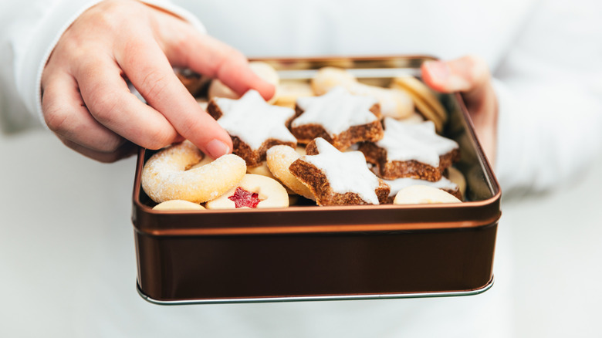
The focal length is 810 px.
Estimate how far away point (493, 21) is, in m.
0.66
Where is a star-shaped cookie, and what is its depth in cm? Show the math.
Pixel: (338, 176)
Opposite edges: (298, 159), (387, 197)
Size in pixels = √((387 − 298)² + (197 − 159)²) = 97 px
Actual size ≈ 5.3 cm
Distance = focal length × actual size / size in pixels = 810 × 5.3 / 97 = 44.3 cm
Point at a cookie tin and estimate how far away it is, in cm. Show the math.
Pixel: (326, 231)
Opposite edges: (138, 262), (499, 201)
Size in pixels = √((499 − 138)² + (262 − 201)²) = 366 px
Actual size ≈ 19.2 cm
Distance = focal length × actual size / size in pixels = 810 × 19.2 / 366 = 42.5 cm
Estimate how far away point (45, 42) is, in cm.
53.2
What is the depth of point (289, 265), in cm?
42.9
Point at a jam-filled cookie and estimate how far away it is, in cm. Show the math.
Pixel: (252, 194)
Opposite edges: (205, 203), (285, 190)
Size in pixels = √((285 − 205)² + (203 − 190)²) = 81 px
Actual size ≈ 4.6 cm
Distance = focal length × actual size / size in pixels = 810 × 4.6 / 81 = 46.0 cm
